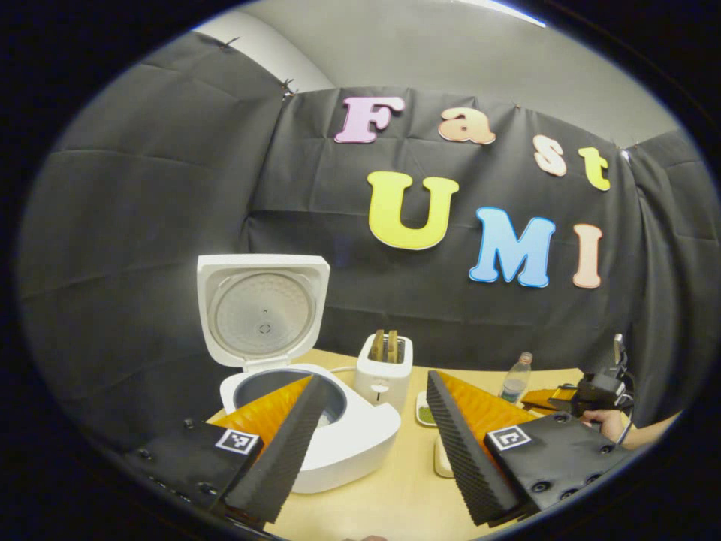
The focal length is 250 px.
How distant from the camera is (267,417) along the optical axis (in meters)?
0.09

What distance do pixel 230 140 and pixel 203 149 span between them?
150mm

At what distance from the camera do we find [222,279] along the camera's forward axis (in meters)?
0.35

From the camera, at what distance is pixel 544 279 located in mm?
767

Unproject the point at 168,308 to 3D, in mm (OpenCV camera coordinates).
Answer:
(-691, 148, 646)

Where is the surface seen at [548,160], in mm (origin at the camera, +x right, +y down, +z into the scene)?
(833, -572, 714)

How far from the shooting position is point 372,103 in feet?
2.89

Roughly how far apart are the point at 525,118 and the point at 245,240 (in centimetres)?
148.7

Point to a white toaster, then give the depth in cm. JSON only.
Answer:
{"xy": [383, 369], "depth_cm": 52.5}

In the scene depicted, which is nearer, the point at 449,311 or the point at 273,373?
the point at 273,373

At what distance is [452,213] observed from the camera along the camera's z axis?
2.815 feet

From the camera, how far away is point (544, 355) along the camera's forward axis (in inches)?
30.16

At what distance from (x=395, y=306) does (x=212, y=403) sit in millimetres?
981

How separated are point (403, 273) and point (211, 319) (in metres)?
0.70

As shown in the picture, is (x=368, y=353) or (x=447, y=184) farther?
(x=447, y=184)

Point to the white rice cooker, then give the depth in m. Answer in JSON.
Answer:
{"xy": [339, 444], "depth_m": 0.248}

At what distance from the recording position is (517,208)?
79.1cm

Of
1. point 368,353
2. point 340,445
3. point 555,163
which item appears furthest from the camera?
point 555,163

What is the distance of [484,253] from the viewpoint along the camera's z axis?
840 mm
